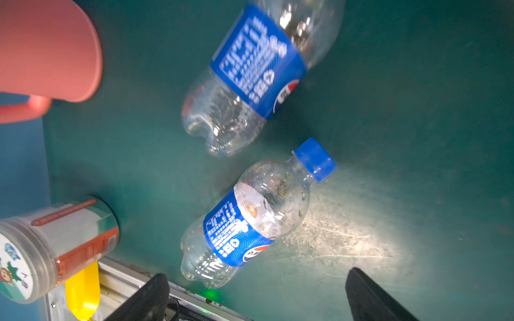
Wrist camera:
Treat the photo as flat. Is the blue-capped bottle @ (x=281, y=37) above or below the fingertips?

In the photo, the blue-capped bottle @ (x=281, y=37) is above the fingertips.

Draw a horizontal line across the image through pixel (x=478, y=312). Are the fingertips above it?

Yes.

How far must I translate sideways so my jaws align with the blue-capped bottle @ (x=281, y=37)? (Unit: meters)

0.017 meters right to line up with the blue-capped bottle @ (x=281, y=37).

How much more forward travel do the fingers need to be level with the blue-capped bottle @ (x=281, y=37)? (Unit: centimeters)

Approximately 6.6 centimeters.

